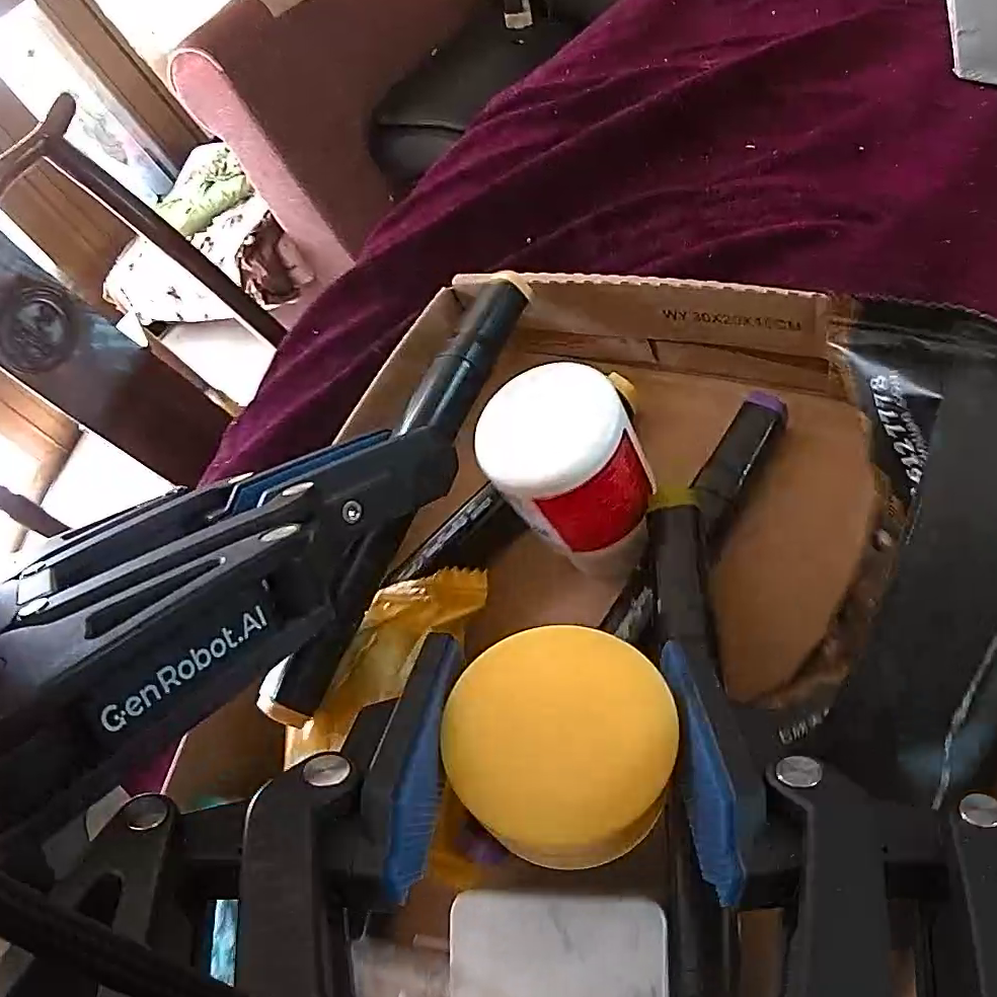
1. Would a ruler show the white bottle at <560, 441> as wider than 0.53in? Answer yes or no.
yes
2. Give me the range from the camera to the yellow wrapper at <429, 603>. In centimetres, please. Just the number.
15
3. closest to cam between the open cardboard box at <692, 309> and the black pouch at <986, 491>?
black pouch
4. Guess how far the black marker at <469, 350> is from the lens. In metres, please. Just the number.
0.17
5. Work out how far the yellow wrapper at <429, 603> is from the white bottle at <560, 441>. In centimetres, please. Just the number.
6
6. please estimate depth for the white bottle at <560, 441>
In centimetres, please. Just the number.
13
